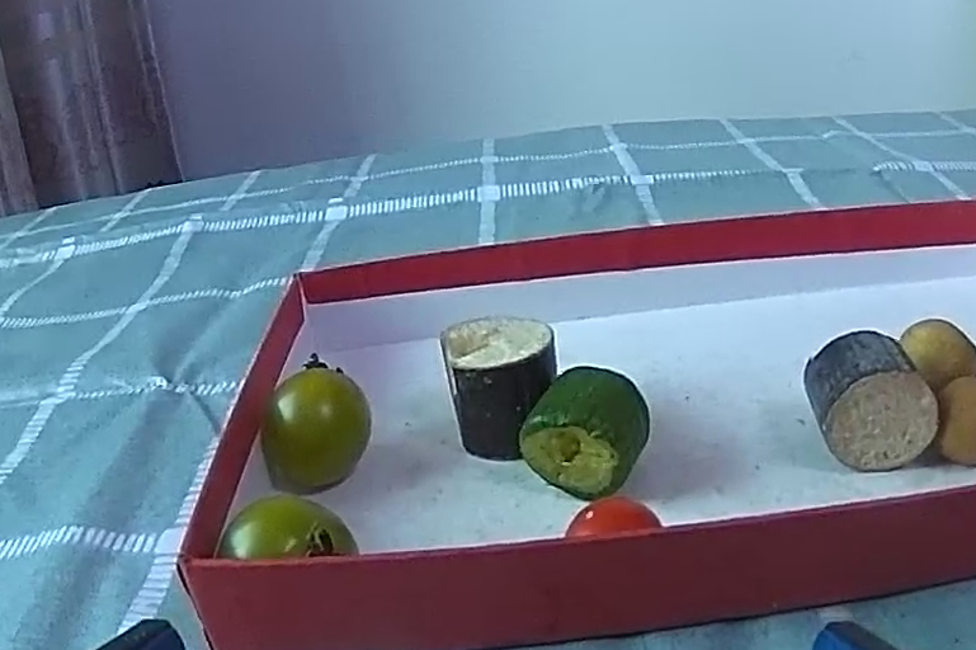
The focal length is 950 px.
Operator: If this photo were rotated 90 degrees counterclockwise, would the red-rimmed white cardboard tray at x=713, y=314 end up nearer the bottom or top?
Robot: top
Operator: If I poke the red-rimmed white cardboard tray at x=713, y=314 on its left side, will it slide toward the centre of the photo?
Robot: no
